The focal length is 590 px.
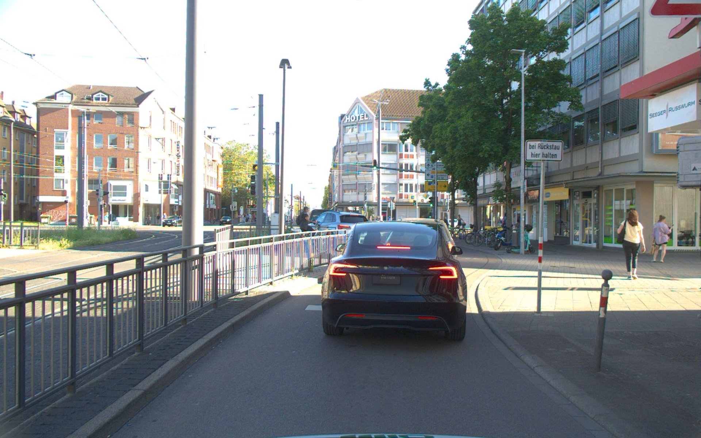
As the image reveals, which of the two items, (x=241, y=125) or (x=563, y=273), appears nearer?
(x=563, y=273)

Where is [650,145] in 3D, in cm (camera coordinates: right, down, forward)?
(1268, -289, 2545)

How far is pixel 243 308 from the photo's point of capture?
29.0 feet

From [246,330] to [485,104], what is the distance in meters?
22.0

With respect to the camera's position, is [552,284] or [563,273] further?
[563,273]

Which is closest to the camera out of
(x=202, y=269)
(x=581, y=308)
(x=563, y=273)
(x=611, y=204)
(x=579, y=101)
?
(x=202, y=269)

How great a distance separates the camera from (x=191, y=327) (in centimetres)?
728

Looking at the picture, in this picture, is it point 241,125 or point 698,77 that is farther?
point 241,125

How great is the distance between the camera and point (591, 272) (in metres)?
16.9

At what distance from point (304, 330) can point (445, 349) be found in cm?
202

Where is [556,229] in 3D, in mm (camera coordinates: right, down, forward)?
(12389, 850, 36427)

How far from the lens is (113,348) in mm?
5230

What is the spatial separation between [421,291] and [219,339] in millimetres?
2424

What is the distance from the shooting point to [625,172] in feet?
77.7

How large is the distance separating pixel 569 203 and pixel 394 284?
1133 inches

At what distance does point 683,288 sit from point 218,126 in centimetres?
2245

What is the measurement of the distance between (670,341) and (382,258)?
12.1ft

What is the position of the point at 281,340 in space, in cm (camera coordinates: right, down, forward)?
(-92, 146, 723)

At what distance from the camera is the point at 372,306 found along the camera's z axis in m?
6.84

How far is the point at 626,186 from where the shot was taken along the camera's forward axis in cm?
2708

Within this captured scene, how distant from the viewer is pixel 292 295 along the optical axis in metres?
11.1

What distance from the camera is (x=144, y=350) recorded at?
19.4 ft

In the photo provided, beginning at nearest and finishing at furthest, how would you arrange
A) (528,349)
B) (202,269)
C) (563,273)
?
(528,349)
(202,269)
(563,273)
